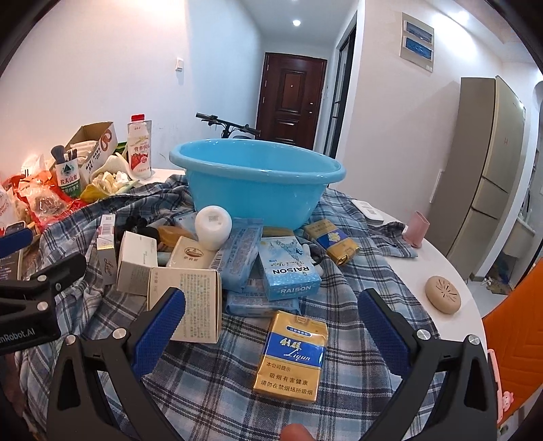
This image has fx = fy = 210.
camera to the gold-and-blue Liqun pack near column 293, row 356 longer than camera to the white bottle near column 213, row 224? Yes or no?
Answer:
No
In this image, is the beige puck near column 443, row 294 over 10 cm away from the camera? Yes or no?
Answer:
Yes
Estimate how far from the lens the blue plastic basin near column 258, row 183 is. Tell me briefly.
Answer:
The camera is 24.4 cm from the blue plastic basin near column 258, row 183.
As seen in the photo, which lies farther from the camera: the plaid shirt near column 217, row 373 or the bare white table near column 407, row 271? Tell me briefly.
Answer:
It would be the bare white table.
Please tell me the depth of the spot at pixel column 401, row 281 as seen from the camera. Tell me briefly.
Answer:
Looks like 27.8 cm.
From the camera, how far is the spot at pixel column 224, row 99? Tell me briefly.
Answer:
It's roughly 197.7 cm from the lens.
